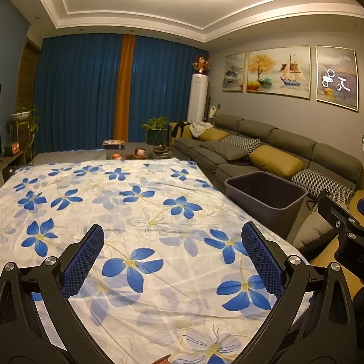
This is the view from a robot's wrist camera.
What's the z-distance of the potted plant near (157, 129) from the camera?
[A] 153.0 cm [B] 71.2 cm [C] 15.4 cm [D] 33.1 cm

A

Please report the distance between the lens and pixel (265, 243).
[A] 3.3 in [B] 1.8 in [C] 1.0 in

A

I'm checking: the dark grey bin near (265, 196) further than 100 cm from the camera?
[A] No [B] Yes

A

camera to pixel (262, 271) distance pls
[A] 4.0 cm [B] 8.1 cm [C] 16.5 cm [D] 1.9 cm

B

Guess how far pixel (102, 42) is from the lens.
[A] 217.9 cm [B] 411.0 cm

A

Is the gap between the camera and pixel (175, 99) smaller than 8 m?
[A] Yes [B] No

A

